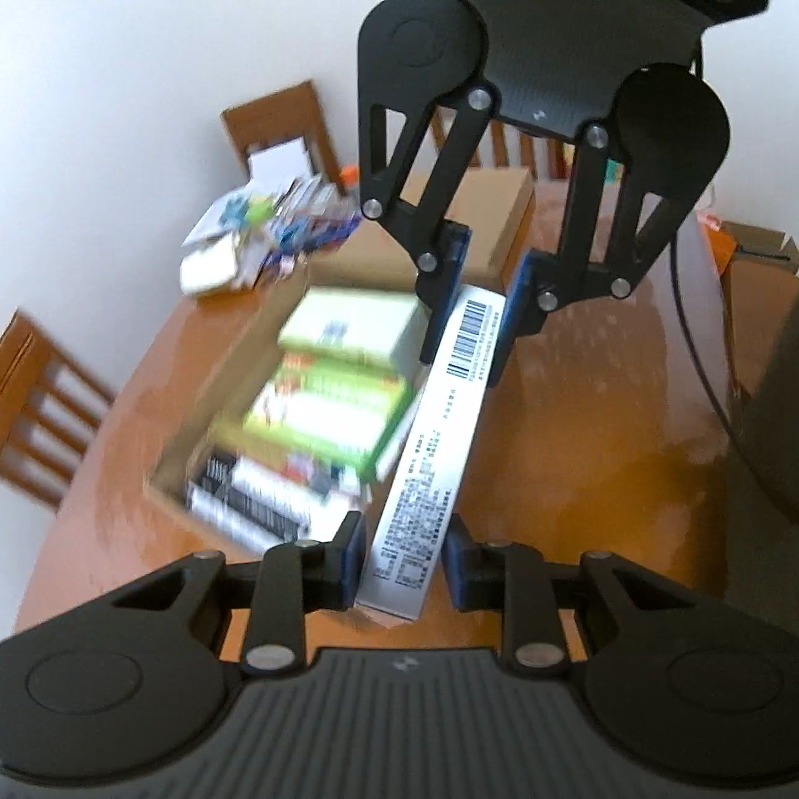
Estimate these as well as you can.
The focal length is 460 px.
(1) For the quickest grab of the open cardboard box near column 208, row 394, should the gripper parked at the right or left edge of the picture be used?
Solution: left
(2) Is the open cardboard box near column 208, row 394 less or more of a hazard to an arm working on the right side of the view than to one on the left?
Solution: less
